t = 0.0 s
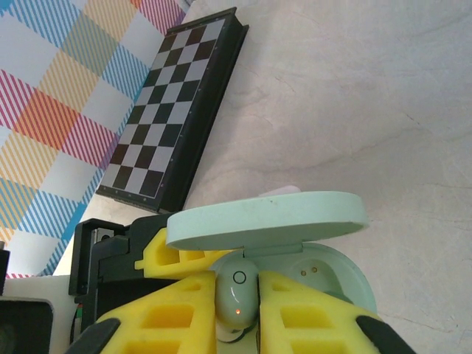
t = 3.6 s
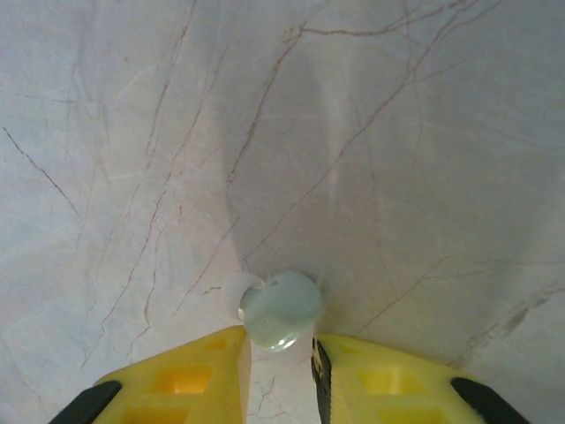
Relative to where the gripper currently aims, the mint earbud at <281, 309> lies 0.001 m left and 0.015 m up.
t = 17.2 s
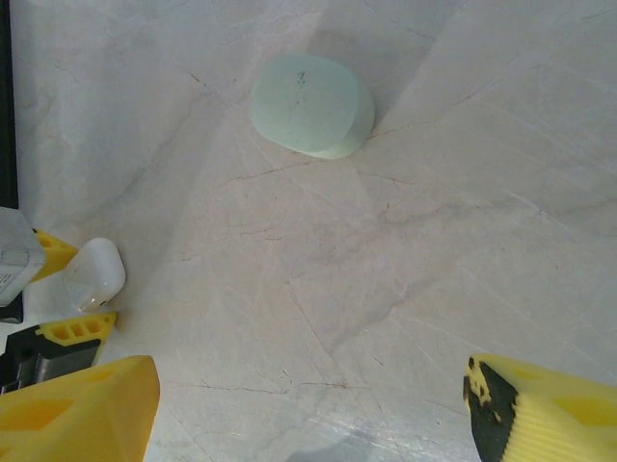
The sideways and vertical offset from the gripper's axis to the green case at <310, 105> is 0.001 m right and 0.050 m up.
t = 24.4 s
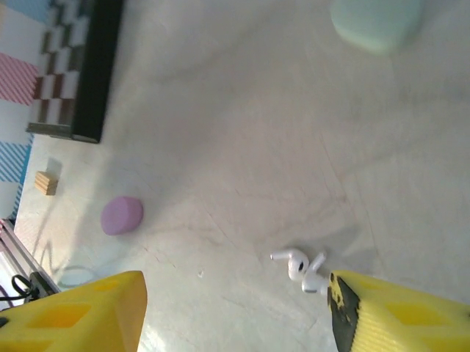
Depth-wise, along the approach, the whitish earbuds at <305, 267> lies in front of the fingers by 0.101 m.
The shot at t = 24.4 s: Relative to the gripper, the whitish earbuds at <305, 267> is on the right.
